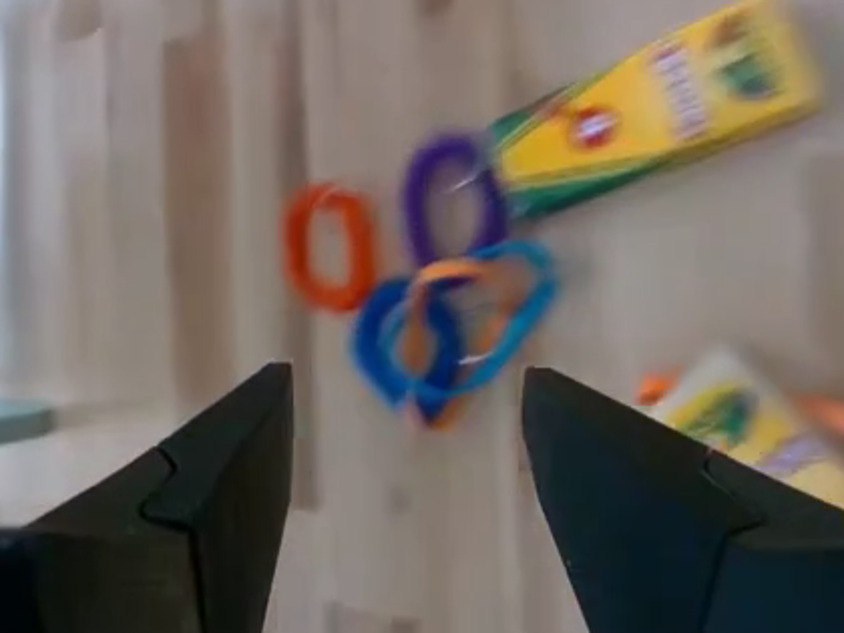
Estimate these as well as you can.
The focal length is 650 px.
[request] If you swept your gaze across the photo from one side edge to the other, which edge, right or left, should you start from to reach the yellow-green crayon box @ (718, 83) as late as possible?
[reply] left
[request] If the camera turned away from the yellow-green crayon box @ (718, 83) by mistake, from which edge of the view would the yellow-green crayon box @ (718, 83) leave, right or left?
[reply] right
